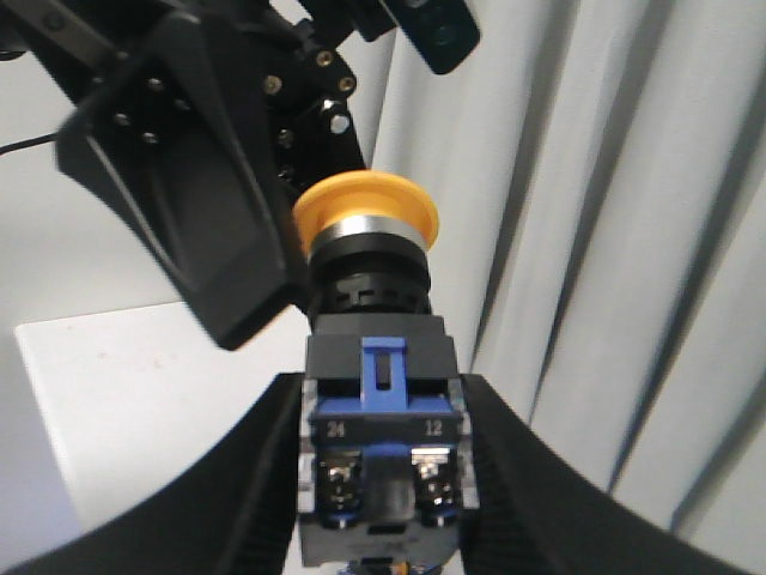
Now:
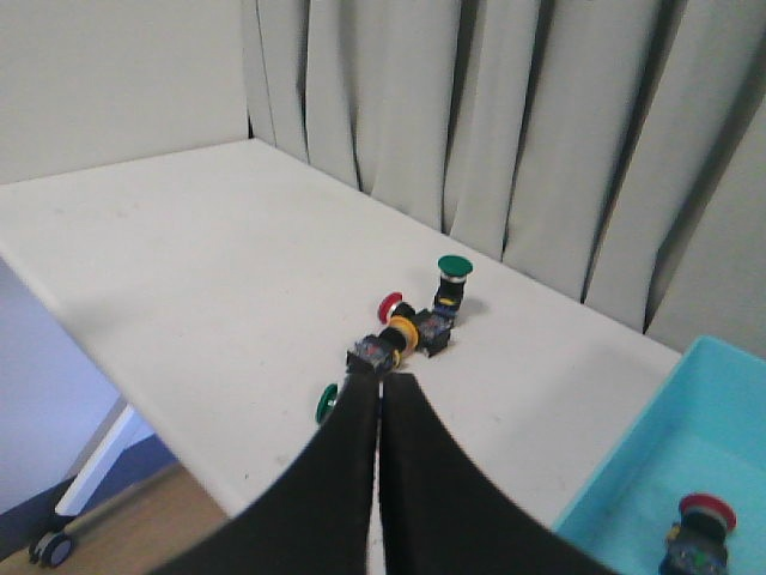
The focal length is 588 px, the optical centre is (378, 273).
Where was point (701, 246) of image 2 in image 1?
[718, 523]
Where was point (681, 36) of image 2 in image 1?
[702, 316]
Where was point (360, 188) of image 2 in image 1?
hidden
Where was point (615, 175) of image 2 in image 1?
[636, 423]
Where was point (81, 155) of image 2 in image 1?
[139, 299]
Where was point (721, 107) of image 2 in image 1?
[741, 390]
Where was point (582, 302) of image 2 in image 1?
hidden
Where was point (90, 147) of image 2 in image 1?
[148, 293]
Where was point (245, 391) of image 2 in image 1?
out of view
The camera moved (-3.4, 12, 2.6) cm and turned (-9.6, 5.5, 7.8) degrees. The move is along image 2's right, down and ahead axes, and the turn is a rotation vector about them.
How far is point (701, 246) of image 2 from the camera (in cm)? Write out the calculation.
Same point in image 1: (718, 523)
Lens distortion: small
With the camera's turn undone = (718, 523) rotated by (9.6, -5.5, -7.8) degrees = (654, 365)
Shift in y = 365 − 246 = 119 px
Pixels from centre = 365 − 273 = 92 px
Depth = (focal length × move down − pixels from centre × move ahead) / shift = (588 × 12 − 92 × 2.6) / 119 = (7056 − 239.2) / 119 = 6816.8 / 119 = 57.3 cm
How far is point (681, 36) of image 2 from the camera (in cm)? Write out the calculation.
Same point in image 1: (702, 316)
Lens distortion: small
With the camera's turn undone = (702, 316) rotated by (9.6, -5.5, -7.8) degrees = (630, 179)
Shift in y = 179 − 36 = 143 px
Pixels from centre = 179 − 273 = -94 px
Depth = (focal length × move down − pixels from centre × move ahead) / shift = (588 × 12 − (-94) × 2.6) / 143 = (7056 − (-244.4)) / 143 = 7300.4 / 143 = 51.1 cm
